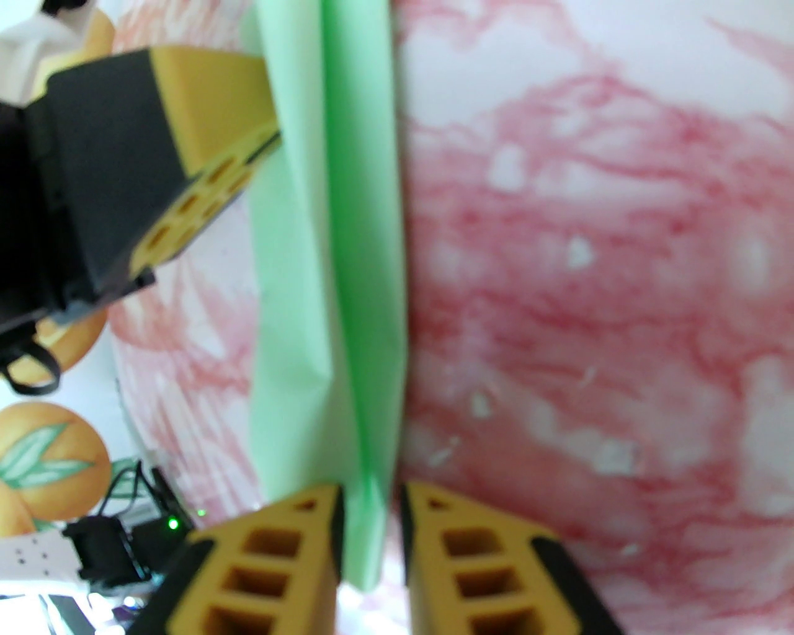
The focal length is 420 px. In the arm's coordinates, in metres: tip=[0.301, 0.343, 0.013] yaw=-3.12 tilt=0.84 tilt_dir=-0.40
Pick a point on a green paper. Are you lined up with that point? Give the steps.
Green paper: pixel (326, 210)
Spot straight below the gripper: (416, 488)
Offset right in the image ≈ -0.018 m
Offset up in the image ≈ 0.068 m
Image right, in the arm's axes = (cos(yaw), sin(yaw)) = (cos(-3.12), sin(-3.12)) = (-1.000, -0.022)
Image up, in the arm's axes = (-sin(yaw), cos(yaw)) = (0.022, -1.000)
Move = offset right × image right + offset up × image up = -0.018 × (-1.000, -0.022) + 0.068 × (0.022, -1.000) = (0.019, -0.068) m
New position = tip + move = (0.301, 0.343) + (0.019, -0.068) = (0.320, 0.275) m
Length of the move = √(0.019² + (-0.068)²) = 0.071 m
Lined up (within 0.02 m)? 0.071 ≥ 0.02, so no
